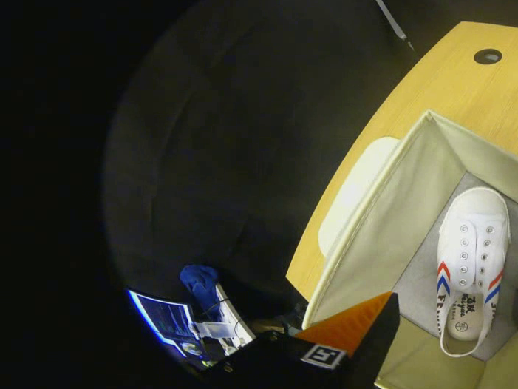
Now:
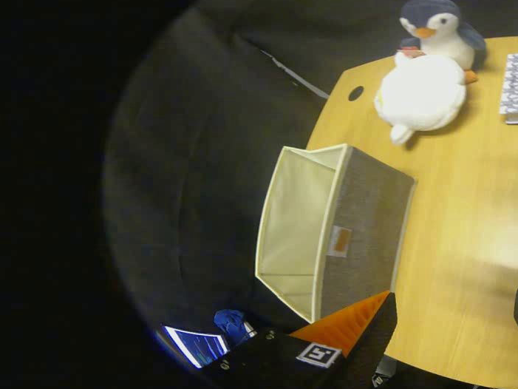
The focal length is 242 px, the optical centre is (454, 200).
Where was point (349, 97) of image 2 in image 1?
[476, 59]
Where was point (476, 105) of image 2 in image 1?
out of view
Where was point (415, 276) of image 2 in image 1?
out of view
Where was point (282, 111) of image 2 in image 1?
[352, 42]
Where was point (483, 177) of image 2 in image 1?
out of view
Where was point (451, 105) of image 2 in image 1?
out of view
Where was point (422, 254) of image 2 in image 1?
out of view
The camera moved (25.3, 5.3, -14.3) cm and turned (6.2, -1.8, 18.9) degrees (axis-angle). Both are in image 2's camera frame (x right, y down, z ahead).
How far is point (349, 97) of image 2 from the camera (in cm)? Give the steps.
Match in image 1: (476, 59)
Lens distortion: too large to triangulate
Estimated depth: about 59.1 cm
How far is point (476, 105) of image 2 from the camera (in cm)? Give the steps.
Match in image 1: out of view, so can't triangulate
Estimated depth: about 41.0 cm
